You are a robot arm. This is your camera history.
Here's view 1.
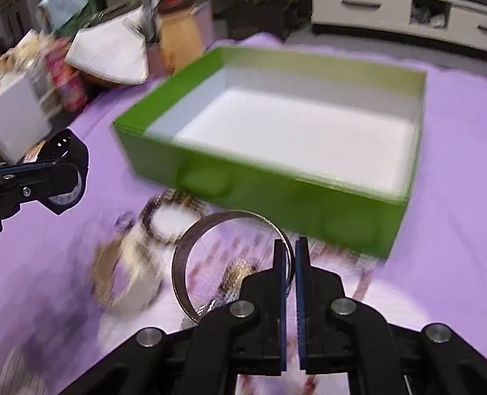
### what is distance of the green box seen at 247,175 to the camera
22.0 centimetres

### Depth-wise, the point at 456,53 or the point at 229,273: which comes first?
The point at 229,273

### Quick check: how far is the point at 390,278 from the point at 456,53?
186.7 centimetres

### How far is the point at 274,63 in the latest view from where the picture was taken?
36.5 centimetres

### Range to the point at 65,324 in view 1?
22.2 centimetres

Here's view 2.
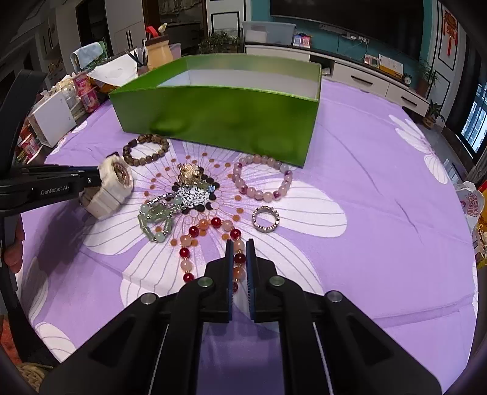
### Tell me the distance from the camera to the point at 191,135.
20.6 centimetres

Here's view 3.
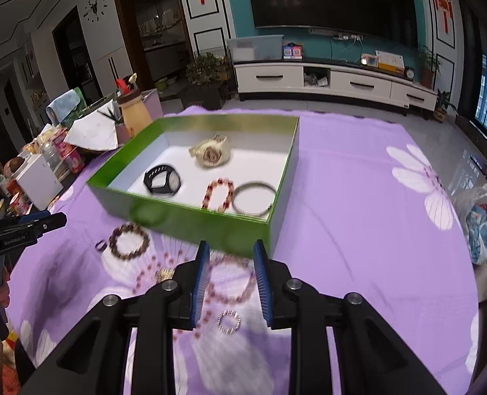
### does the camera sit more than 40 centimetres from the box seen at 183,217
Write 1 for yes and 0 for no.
0

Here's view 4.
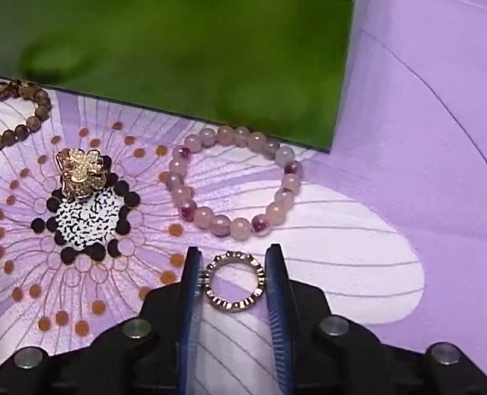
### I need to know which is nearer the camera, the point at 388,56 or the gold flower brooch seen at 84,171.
The gold flower brooch seen at 84,171

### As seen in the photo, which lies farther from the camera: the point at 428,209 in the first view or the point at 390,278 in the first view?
The point at 428,209 in the first view

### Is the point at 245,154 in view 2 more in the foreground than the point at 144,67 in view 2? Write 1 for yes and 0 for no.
1

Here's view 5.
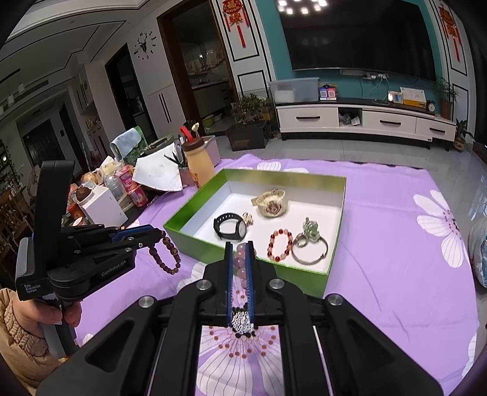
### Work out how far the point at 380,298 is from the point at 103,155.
470.3 centimetres

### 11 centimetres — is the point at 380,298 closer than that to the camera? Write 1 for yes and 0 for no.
0

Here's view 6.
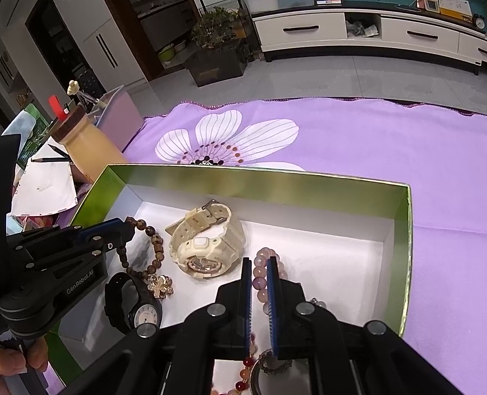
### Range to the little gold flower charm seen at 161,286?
18.6 centimetres

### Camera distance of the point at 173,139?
34.2 centimetres

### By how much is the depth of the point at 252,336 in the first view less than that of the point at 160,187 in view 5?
41.6 centimetres

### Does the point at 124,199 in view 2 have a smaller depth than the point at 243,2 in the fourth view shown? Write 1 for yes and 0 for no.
0

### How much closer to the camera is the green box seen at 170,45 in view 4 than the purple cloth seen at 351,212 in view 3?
9.7 centimetres

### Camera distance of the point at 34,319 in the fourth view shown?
12.2 centimetres

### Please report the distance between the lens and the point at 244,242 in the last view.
19.7 centimetres

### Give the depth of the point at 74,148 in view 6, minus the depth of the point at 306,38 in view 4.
13.7 centimetres

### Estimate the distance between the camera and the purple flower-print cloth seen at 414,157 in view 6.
19.1 centimetres

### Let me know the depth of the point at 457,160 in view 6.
16.9 centimetres

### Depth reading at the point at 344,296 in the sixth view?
14.4 centimetres

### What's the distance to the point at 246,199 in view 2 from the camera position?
16.2 centimetres

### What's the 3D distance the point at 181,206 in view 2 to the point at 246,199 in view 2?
5.7 centimetres

